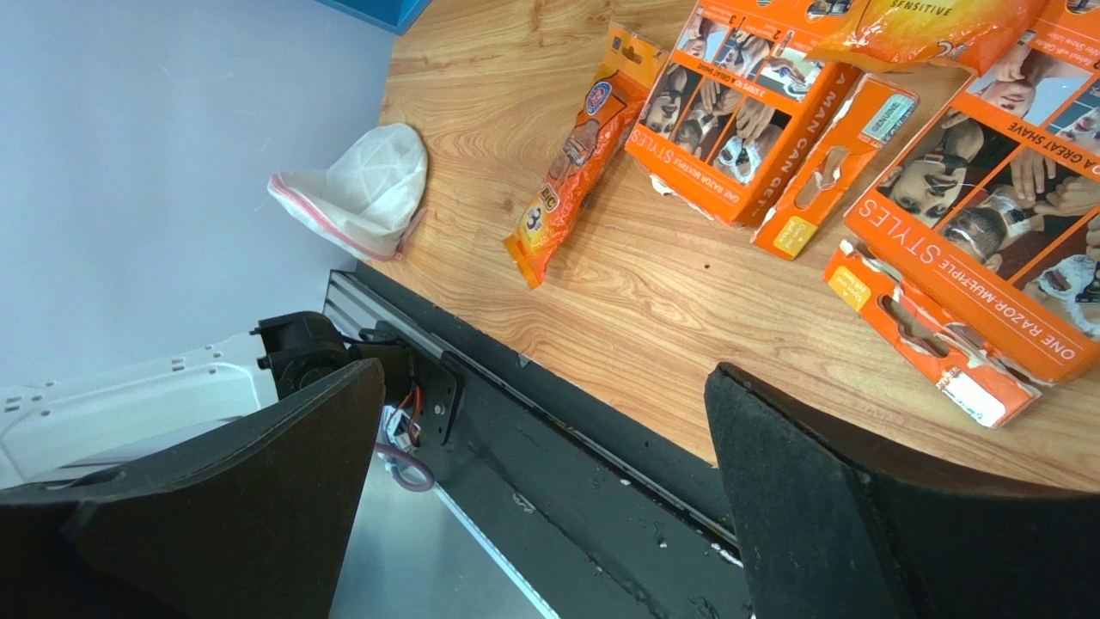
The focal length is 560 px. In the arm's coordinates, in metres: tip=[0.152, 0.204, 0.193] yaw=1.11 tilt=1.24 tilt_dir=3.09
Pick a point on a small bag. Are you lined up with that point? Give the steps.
Small bag: at (574, 168)
Spot straight below the gripper: (834, 382)
Gap right in the image ~ -0.150 m
Gap up in the image ~ 0.153 m
Image right, in the arm's axes = (cos(yaw), sin(yaw)) = (cos(1.11), sin(1.11)) = (0.445, 0.896)
Image up, in the arm's axes = (-sin(yaw), cos(yaw)) = (-0.896, 0.445)
Move = gap right * image right + gap up * image up = -0.150 * (0.445, 0.896) + 0.153 * (-0.896, 0.445) = (-0.204, -0.066) m
Target = tip + move = (0.152, 0.204) + (-0.204, -0.066) = (-0.052, 0.138) m
Length of the move = sqrt((-0.204)**2 + (-0.066)**2) = 0.214 m
Lined up (within 0.02 m)? 0.214 >= 0.02, so no
